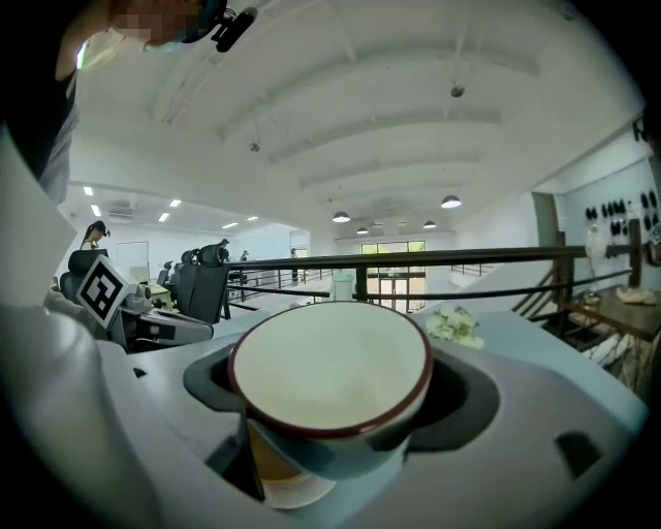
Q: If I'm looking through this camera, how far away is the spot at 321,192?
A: It's about 514 centimeters away.
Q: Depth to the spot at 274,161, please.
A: Approximately 351 centimeters.
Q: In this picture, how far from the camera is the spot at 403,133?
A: It's roughly 267 centimeters from the lens.
